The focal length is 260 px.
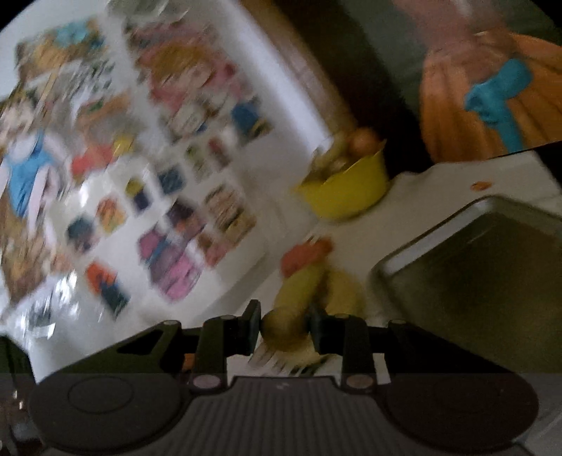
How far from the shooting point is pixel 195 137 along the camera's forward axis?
16.61 inches

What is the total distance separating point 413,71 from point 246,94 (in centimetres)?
46.2

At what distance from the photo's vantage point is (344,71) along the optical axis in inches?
23.09

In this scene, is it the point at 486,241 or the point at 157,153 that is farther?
the point at 157,153

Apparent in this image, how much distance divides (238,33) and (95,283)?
0.677m

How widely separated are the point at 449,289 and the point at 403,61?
0.660 metres

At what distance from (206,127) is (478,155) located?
2.347ft

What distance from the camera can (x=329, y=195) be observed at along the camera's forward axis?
0.458 metres

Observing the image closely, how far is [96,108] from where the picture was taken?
0.978 ft

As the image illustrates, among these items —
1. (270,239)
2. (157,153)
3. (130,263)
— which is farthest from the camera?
(270,239)

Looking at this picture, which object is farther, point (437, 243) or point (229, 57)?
point (229, 57)

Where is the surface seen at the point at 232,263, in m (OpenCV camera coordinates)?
(-0.086, 0.034, 0.430)

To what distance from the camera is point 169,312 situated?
347mm

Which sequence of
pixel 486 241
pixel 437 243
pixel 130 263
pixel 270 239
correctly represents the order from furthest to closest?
pixel 270 239 → pixel 130 263 → pixel 437 243 → pixel 486 241

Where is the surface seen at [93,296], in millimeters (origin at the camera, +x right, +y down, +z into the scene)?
(-258, 72, 281)

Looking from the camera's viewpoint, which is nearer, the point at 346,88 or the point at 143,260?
the point at 143,260

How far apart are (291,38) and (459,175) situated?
478 mm

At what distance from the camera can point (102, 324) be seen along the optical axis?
28.3 centimetres

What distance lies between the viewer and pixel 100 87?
0.300 m

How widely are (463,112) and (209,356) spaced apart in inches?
31.06

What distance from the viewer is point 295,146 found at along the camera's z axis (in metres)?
0.605

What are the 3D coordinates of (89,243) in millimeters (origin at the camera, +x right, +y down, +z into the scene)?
(-266, 0, 286)

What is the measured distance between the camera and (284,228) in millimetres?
532
